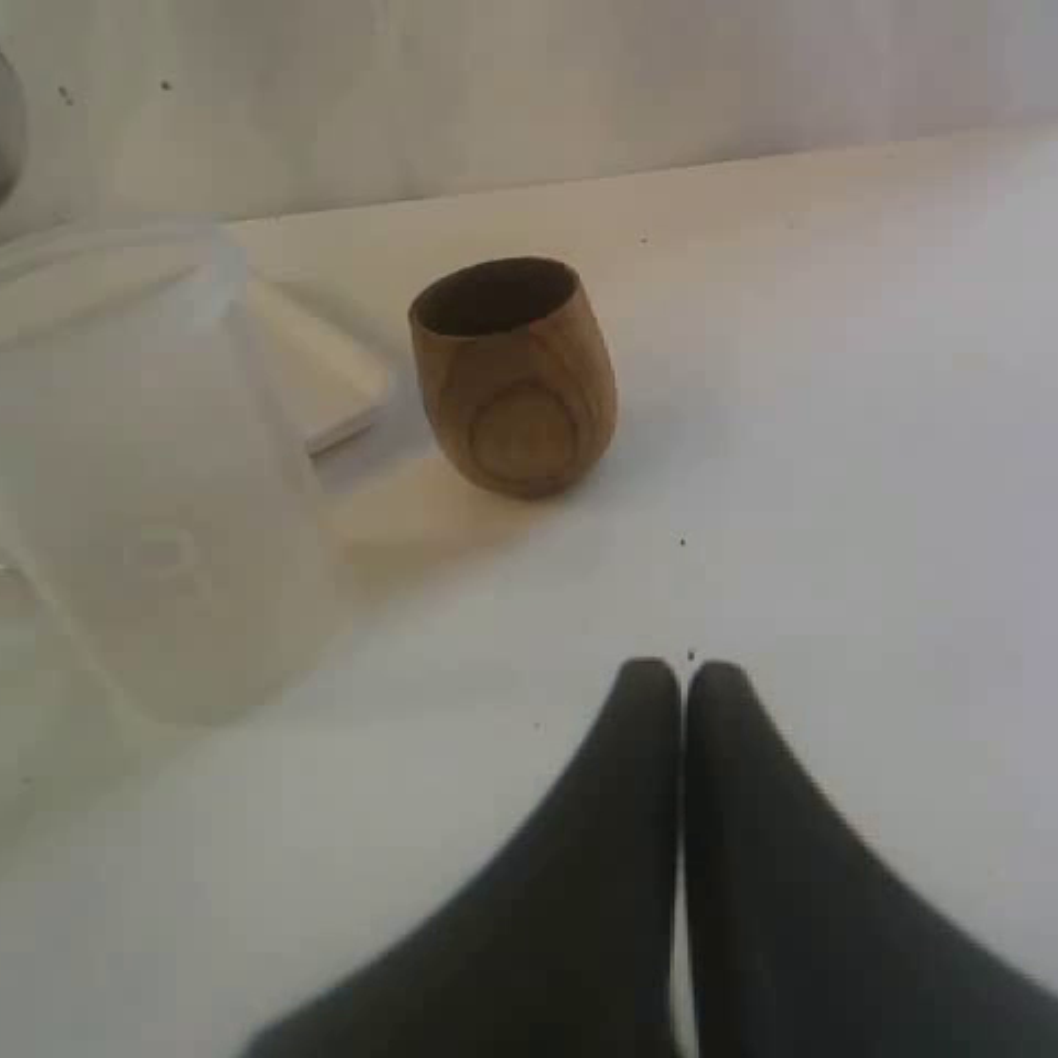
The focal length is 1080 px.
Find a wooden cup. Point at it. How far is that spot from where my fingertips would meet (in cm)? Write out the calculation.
Where the fingertips would meet: at (681, 782), depth ≈ 12.0 cm
Wooden cup: at (510, 347), depth ≈ 41.6 cm
Ahead = object depth - fingertip depth = 41.6 - 12.0 = 29.6 cm
Right of the fingertips ≈ -6.2 cm
Down from the fingertips ≈ -8.4 cm
Straight-line distance = √(ahead² + right² + down²) = √(29.6² + (-6.2)² + (-8.4)²) = 31.4 cm
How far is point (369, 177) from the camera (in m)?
0.794
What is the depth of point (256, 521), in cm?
35.5
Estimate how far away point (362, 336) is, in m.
0.636
